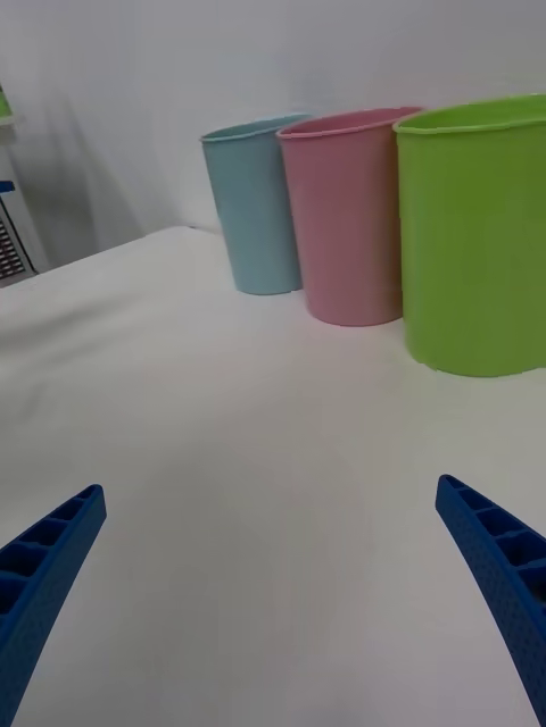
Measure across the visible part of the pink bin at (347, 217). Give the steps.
Actual span ≈ 27.0 cm
Edge pixels: (347, 112), (374, 324)
Span in pixels = sqrt((374 - 347)^2 + (324 - 112)^2) = 214 px
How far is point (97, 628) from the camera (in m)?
0.280
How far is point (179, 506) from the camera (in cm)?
35.5
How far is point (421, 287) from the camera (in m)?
0.423
